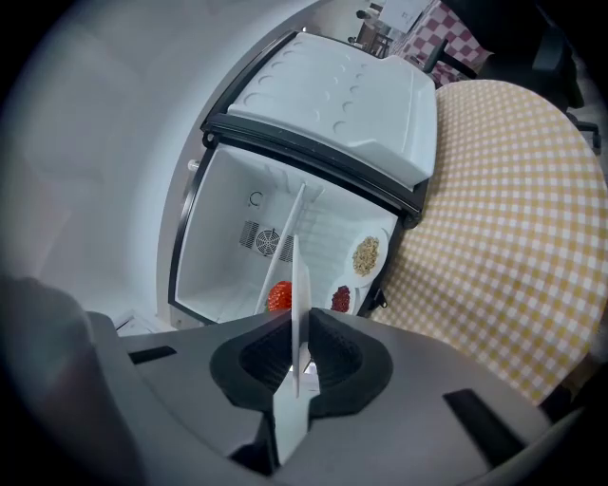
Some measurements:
Figure out whether the spot at pixel (257, 158) or the fridge at (237, 228) is nearer the camera.
Answer: The spot at pixel (257, 158).
Guess how far the spot at pixel (304, 244) is from the lens. Report lengths in inches.
Answer: 19.3in.
How far back from the lens is the spot at pixel (289, 116)? Report lengths in inches.
Answer: 7.6in.
depth from camera for the spot at pixel (263, 121)
Report lengths in inches.
Answer: 7.7in.
The spot at pixel (234, 233) — depth? Report lengths in inches.
Answer: 18.0in.
Estimate depth: the spot at pixel (390, 186). Report lengths in inches.
Answer: 8.9in.
Depth estimate for the spot at pixel (430, 257), please. Report lengths in inches.
Answer: 8.9in.
Give the 3D distance separating the fridge at (237, 228) and the spot at pixel (289, 116). Report lengths in inches.
Answer: 14.8in.
